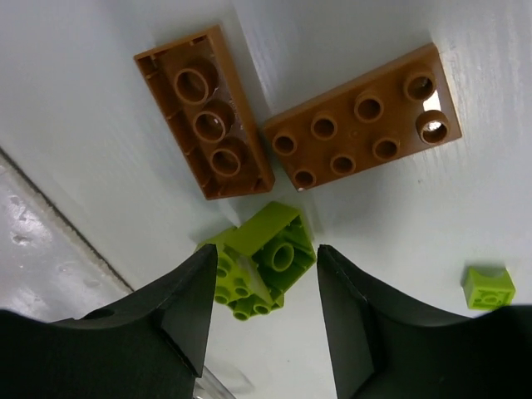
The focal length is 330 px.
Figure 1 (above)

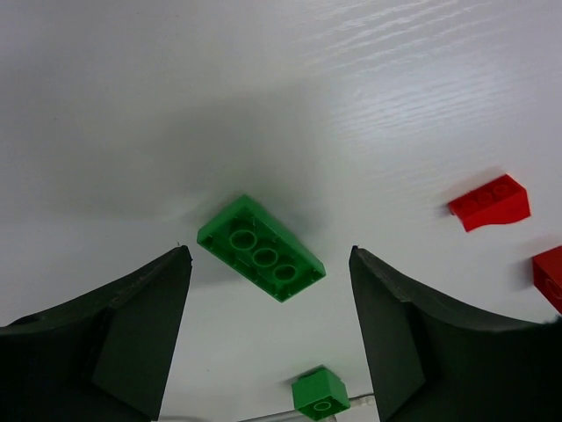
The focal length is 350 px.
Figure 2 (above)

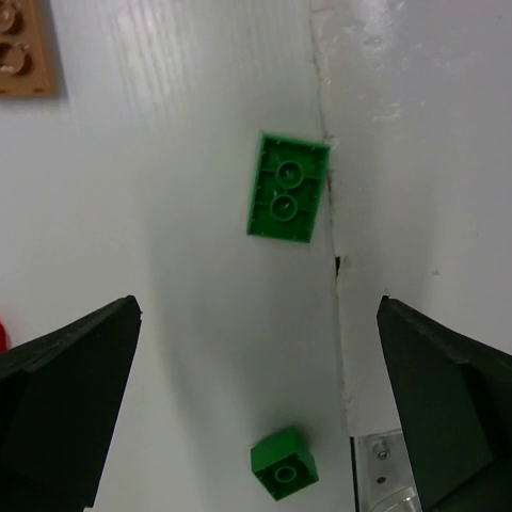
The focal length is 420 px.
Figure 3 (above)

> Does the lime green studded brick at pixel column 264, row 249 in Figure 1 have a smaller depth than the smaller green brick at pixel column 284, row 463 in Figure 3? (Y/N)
Y.
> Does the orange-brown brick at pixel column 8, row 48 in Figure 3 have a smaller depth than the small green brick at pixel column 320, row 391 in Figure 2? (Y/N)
Y.
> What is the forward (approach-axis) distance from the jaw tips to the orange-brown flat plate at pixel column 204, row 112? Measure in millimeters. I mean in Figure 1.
24 millimeters.
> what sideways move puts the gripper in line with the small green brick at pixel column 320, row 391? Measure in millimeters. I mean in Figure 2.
Right: 33 millimeters.
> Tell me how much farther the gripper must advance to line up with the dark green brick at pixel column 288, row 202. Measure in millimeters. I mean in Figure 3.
67 millimeters.
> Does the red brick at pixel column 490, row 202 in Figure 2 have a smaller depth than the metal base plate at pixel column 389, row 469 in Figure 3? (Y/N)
Y.
